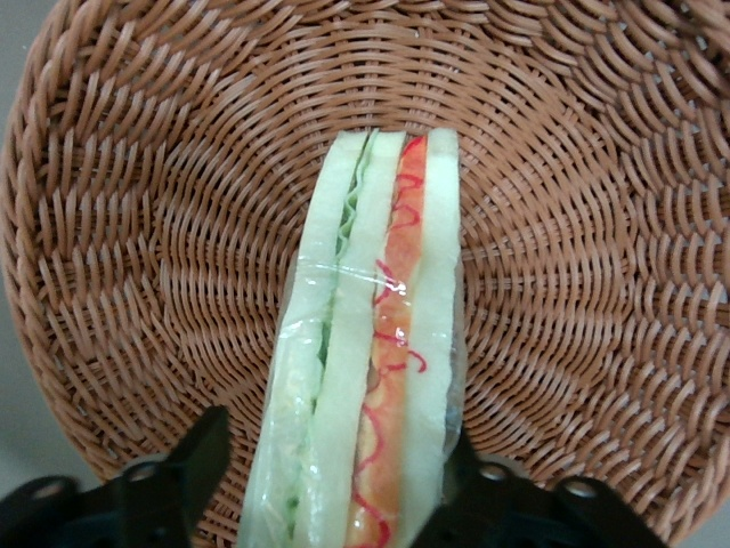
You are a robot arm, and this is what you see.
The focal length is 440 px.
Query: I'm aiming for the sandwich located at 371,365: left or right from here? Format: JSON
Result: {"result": "right"}
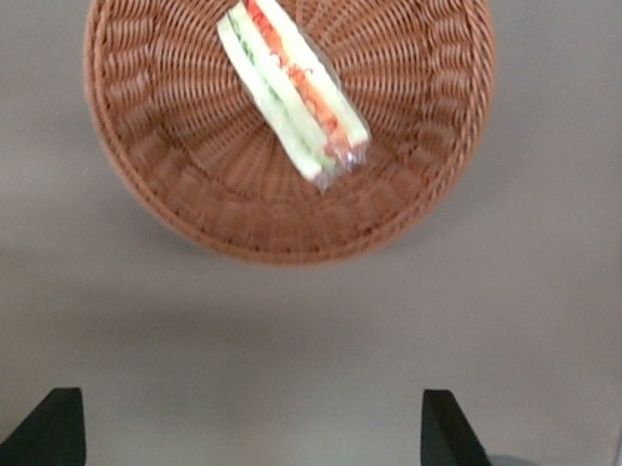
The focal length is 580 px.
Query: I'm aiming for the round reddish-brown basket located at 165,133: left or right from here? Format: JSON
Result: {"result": "left"}
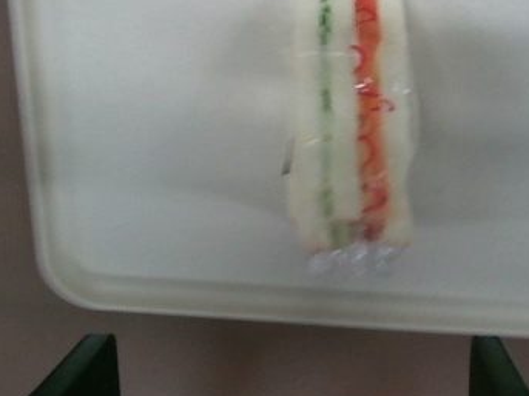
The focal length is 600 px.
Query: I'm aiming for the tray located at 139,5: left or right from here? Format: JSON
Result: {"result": "left"}
